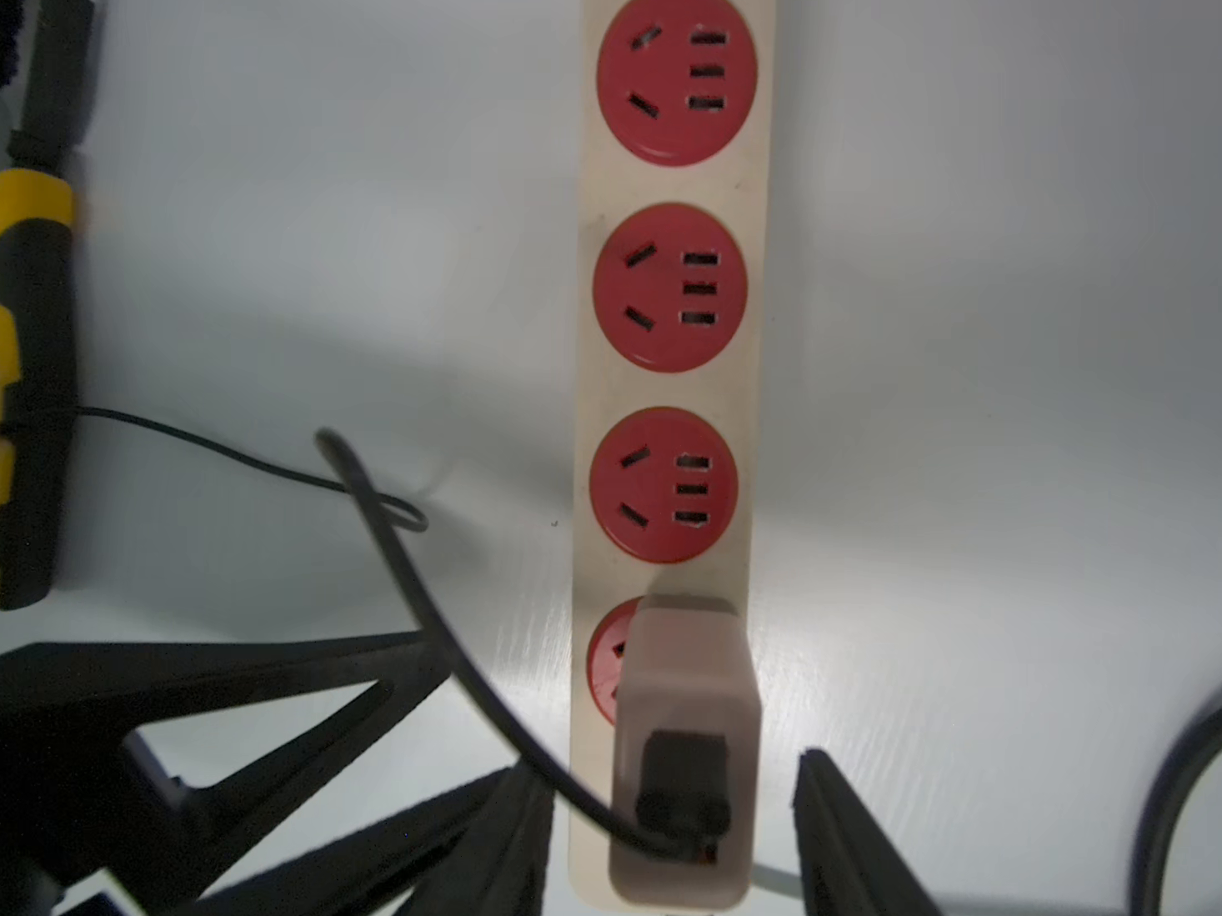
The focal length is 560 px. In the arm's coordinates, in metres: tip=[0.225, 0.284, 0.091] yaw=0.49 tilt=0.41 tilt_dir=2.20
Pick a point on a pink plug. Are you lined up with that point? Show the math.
Pink plug: pixel (685, 675)
Spot straight below the gripper: (675, 778)
Gap right in the image: about 0.001 m
Gap up in the image: about 0.015 m
Image right, in the arm's axes = (cos(yaw), sin(yaw)) = (cos(0.49), sin(0.49)) = (0.882, 0.471)
Image up, in the arm's axes = (-sin(yaw), cos(yaw)) = (-0.471, 0.882)
Move = gap right * image right + gap up * image up = 0.001 * (0.882, 0.471) + 0.015 * (-0.471, 0.882) = (-0.006, 0.014) m
Goal = tip + move = (0.225, 0.284) + (-0.006, 0.014) = (0.219, 0.298) m
Distance to move = sqrt((-0.006)^2 + 0.014^2) = 0.015 m
Lined up (within 0.02 m)? 0.015 < 0.02, so yes
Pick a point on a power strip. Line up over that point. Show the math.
Power strip: pixel (668, 389)
Spot straight below the gripper: (675, 778)
Gap right in the image: about -0.005 m
Gap up in the image: about 0.064 m
Image right, in the arm's axes = (cos(yaw), sin(yaw)) = (cos(0.49), sin(0.49)) = (0.882, 0.471)
Image up, in the arm's axes = (-sin(yaw), cos(yaw)) = (-0.471, 0.882)
Move = gap right * image right + gap up * image up = -0.005 * (0.882, 0.471) + 0.064 * (-0.471, 0.882) = (-0.035, 0.054) m
Goal = tip + move = (0.225, 0.284) + (-0.035, 0.054) = (0.190, 0.338) m
Distance to move = sqrt((-0.035)^2 + 0.054^2) = 0.064 m
Lined up before moving (within 0.02 m)? 0.064 >= 0.02, so no
